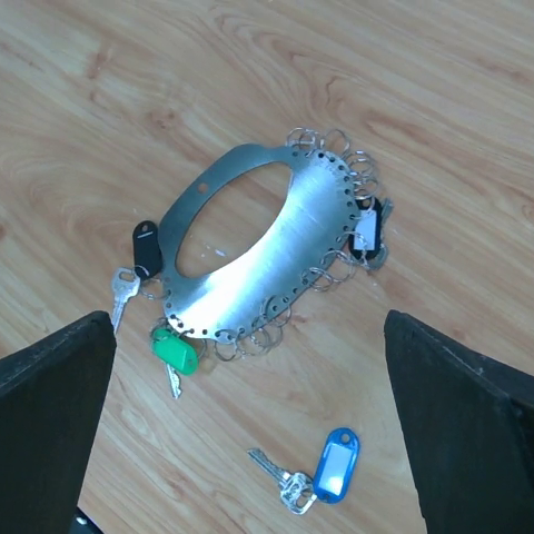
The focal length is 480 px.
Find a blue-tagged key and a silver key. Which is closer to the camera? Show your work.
Blue-tagged key: at (342, 450), depth ≈ 31.3 cm
Silver key: at (125, 286), depth ≈ 36.9 cm
Comparison: 31.3 < 36.9
Answer: blue-tagged key
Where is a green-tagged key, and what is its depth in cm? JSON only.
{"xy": [174, 350], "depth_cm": 33.5}
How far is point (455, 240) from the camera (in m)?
0.328
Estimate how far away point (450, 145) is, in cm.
34.2
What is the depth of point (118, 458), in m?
0.346
